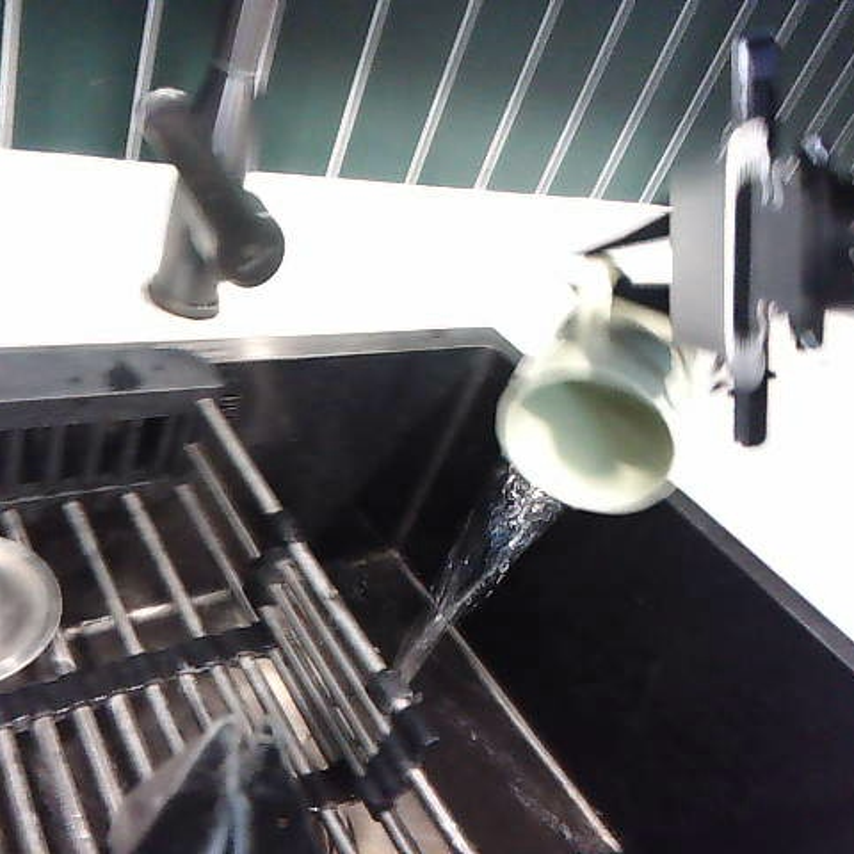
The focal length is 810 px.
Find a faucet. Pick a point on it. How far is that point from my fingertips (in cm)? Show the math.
Where the fingertips would meet: pixel (247, 752), depth ≈ 9.5 cm
Faucet: pixel (223, 235), depth ≈ 40.0 cm
Forward = object depth - fingertip depth = 40.0 - 9.5 = 30.5 cm
Right of the fingertips ≈ -4.2 cm
Down from the fingertips ≈ -13.4 cm
Distance = √(forward² + right² + down²) = √(30.5² + (-4.2)² + (-13.4)²) = 33.6 cm
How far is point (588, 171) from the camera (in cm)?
73.2
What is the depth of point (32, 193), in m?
0.475
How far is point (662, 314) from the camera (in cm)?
37.9
